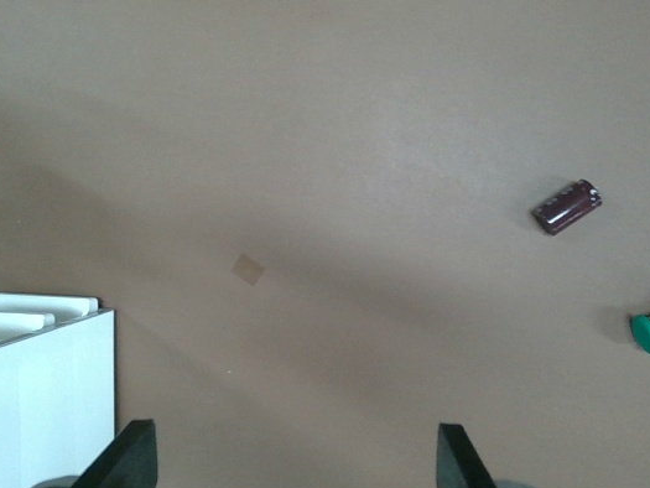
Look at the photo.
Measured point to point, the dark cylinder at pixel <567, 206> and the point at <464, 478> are 38 cm apart.
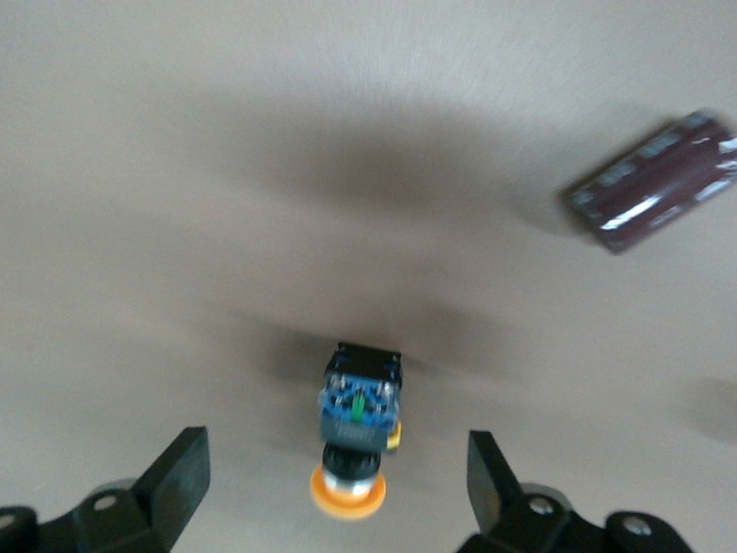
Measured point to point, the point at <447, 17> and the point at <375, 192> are 7 cm apart.
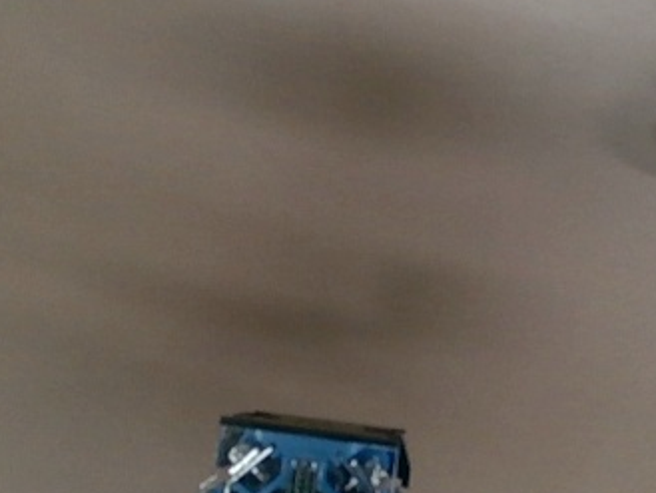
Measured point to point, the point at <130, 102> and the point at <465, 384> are 17 cm apart.
